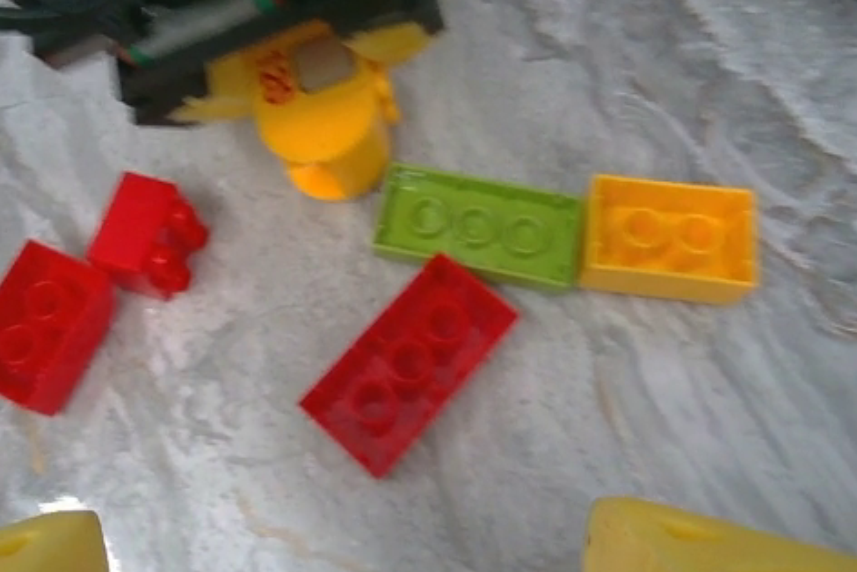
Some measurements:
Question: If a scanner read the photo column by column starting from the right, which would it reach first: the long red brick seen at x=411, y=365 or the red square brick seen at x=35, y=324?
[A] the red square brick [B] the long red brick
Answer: B

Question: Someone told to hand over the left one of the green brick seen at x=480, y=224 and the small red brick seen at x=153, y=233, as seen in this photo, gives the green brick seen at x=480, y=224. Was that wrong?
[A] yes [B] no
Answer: A

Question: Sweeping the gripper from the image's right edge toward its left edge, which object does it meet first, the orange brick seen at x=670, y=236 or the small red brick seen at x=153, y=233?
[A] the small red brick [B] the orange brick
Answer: B

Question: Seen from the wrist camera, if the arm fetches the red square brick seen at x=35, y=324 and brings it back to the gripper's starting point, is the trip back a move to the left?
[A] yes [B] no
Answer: B

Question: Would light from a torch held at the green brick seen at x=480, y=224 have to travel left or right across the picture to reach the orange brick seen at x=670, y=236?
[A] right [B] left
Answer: A

